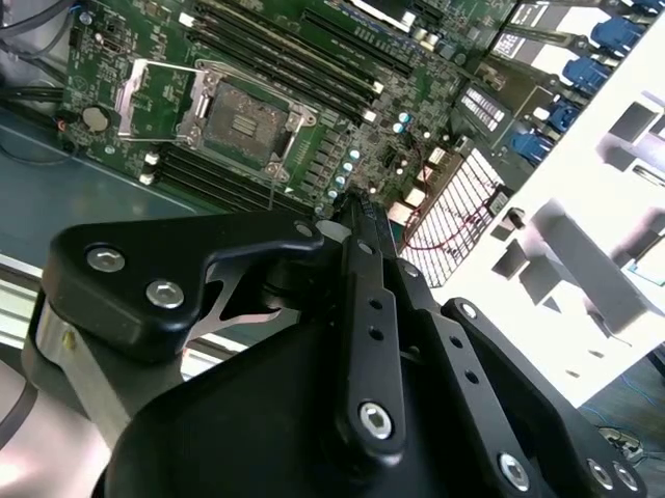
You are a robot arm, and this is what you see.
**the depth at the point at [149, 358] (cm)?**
7.2 cm, roughly.

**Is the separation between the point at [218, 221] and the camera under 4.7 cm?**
Nope

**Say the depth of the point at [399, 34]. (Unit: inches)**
Maybe 11.8 in.

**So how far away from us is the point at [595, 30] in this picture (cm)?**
I'd say 19.7 cm.

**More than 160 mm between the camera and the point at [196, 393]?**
Nope

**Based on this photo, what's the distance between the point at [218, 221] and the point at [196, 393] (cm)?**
They're about 4.8 cm apart.

